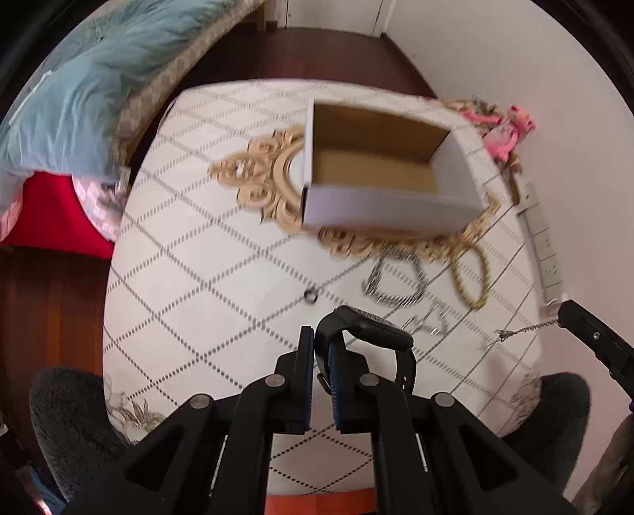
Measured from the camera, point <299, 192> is 256 millimeters away.
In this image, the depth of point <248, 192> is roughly 249 millimeters.
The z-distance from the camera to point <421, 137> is 253 millimeters.
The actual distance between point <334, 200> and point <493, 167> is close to 355 millimeters.
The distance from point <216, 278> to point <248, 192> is 100 millimeters.
